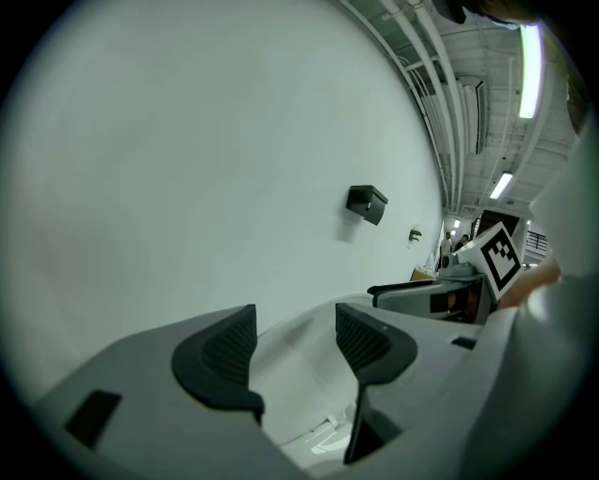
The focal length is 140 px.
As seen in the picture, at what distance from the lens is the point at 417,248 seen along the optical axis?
1633 millimetres

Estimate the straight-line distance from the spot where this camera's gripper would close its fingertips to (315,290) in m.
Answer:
0.521

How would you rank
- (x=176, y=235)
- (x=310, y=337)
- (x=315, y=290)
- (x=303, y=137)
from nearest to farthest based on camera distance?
(x=176, y=235) < (x=303, y=137) < (x=315, y=290) < (x=310, y=337)

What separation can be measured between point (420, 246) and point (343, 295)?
185.0 cm

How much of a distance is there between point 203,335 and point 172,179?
37.5 cm

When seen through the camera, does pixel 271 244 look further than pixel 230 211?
Yes

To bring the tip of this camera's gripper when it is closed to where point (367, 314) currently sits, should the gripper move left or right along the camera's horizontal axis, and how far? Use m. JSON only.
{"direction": "right", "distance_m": 0.030}

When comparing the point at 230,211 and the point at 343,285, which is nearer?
the point at 230,211

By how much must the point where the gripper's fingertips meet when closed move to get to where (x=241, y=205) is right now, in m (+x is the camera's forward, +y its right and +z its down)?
(0.249, -0.166, -0.138)

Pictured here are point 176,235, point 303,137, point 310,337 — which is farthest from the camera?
point 310,337

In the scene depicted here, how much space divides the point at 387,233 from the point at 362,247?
306 mm

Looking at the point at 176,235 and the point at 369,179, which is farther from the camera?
the point at 369,179

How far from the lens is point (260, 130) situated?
1.091ft

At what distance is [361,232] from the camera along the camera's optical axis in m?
0.692

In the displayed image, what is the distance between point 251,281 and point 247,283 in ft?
0.043

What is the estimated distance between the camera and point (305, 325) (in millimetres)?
621

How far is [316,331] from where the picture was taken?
68.6 cm

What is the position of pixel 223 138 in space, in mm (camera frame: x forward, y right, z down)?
(290, -194, -252)

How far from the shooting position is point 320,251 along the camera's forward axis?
0.558 meters

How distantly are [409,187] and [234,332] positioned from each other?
1.443m

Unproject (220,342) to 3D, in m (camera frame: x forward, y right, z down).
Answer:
(0.051, -0.037, 0.049)

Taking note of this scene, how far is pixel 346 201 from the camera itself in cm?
57.6

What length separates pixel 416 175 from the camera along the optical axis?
1.103m

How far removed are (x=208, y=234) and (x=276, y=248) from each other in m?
0.206

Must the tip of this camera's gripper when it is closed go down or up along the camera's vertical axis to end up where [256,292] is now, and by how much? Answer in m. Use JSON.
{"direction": "down", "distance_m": 0.133}

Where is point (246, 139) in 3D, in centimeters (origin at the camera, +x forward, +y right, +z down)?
(32.1, -14.2, -26.3)

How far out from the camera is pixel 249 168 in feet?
1.136
